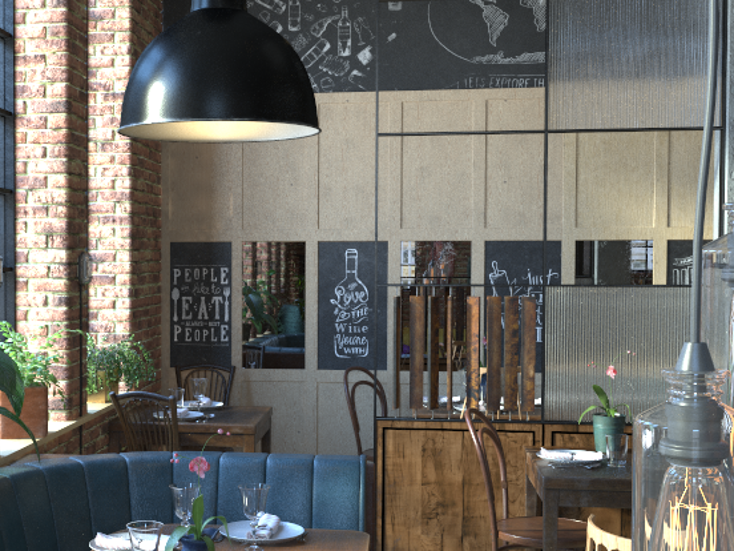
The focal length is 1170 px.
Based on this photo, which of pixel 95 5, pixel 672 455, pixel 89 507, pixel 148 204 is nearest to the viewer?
pixel 672 455

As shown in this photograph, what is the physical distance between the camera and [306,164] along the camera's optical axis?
276 inches

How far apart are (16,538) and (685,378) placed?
10.7ft

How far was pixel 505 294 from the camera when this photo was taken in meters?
7.00

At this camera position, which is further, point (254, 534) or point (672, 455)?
point (254, 534)

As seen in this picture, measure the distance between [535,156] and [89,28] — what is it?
2.64 m

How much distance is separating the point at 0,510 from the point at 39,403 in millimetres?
982

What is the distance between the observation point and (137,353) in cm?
640

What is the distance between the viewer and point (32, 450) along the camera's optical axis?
452cm

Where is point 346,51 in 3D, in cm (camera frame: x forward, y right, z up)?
(702, -13, 133)

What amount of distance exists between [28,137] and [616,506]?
113 inches

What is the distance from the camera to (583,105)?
525cm

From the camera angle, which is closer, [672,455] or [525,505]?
[672,455]

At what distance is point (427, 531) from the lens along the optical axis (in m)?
5.26

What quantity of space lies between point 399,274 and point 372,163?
2.22ft

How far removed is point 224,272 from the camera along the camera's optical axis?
23.1 ft

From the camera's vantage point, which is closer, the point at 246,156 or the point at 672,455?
the point at 672,455

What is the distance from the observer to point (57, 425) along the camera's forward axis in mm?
4931

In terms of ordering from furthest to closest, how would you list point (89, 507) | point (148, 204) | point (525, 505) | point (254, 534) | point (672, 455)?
point (148, 204), point (525, 505), point (89, 507), point (254, 534), point (672, 455)

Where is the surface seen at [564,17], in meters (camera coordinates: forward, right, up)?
(5.25, 0.83, 1.11)

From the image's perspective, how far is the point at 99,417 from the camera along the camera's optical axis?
18.3 feet

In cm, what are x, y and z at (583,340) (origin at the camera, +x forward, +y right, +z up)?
(526, 92, -28)

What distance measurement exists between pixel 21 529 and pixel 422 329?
2.14 meters
